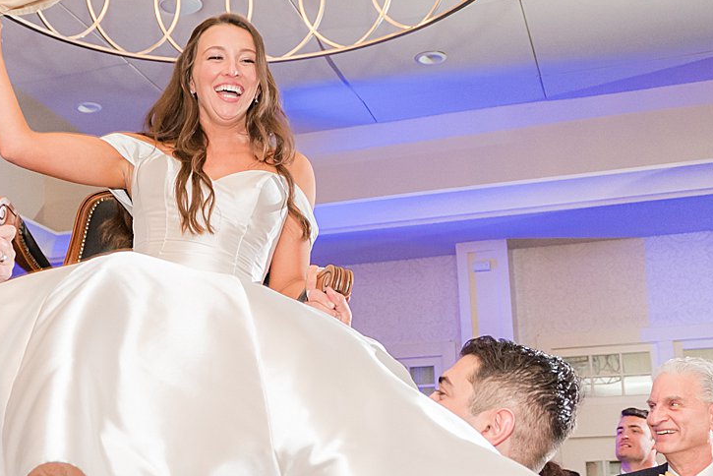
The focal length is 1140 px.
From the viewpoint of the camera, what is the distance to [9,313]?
2.14m

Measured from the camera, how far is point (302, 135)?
9.53 m

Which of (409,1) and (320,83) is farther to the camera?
(320,83)

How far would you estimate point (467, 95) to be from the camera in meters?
8.70

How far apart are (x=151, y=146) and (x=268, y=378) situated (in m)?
1.21

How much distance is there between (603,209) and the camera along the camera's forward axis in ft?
28.9

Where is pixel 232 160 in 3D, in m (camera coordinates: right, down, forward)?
(-0.34, -0.21, 3.08)

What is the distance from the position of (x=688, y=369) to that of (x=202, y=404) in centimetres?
236

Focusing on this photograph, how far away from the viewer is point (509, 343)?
2708mm

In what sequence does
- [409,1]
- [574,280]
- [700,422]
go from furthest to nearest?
[574,280] > [409,1] > [700,422]

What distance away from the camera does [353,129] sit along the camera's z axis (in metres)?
9.40

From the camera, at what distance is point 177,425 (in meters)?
1.93

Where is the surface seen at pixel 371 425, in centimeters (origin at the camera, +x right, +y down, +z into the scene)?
(2, 32, 199)

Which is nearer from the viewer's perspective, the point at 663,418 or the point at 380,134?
the point at 663,418

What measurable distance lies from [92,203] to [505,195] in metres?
5.97

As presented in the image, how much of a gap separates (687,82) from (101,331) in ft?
24.3

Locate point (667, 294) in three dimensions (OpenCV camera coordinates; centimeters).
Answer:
(249, 46, 964)

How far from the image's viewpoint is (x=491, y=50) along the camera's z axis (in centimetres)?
778

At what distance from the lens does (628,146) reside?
28.5 feet

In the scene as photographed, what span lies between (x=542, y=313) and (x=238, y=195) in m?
7.30

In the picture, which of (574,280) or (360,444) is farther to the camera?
(574,280)

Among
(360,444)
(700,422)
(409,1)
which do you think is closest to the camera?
(360,444)

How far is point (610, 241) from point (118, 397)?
329 inches
